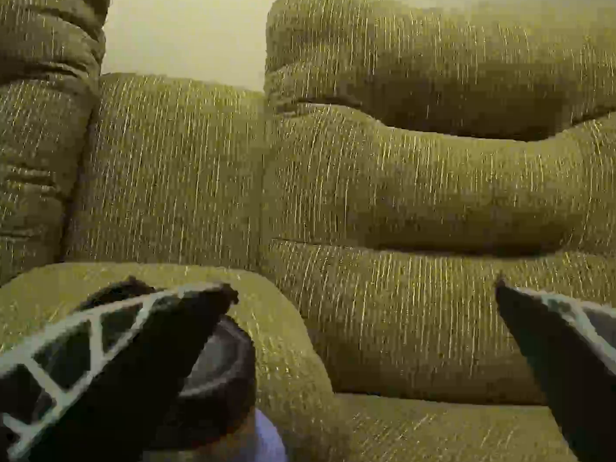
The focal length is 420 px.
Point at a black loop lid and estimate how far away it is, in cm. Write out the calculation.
Pixel: (212, 403)
Endpoints: (188, 449), (250, 339)
Size in pixels = √((250 - 188)² + (449 - 339)²) = 126 px
Actual size ≈ 4.2 cm
Distance = focal length · actual size / size in pixels = 420 · 4.2 / 126 = 14.0 cm
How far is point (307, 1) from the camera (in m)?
0.740
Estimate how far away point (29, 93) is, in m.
0.548
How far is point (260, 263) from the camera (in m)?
0.672
